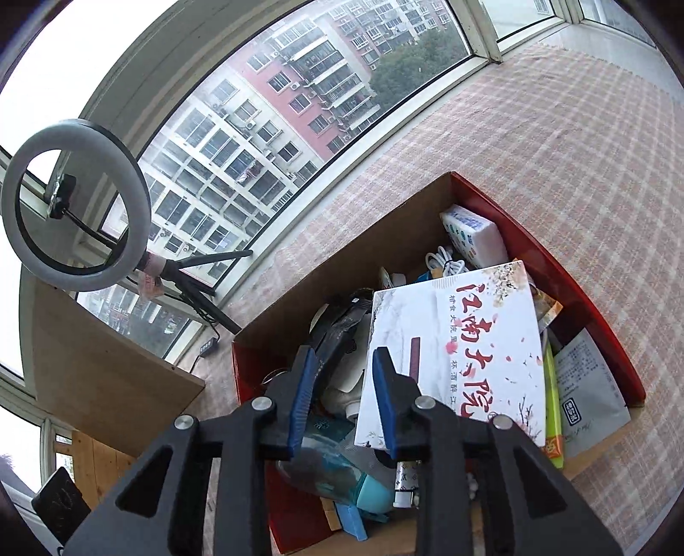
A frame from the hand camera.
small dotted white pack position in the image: (470, 231)
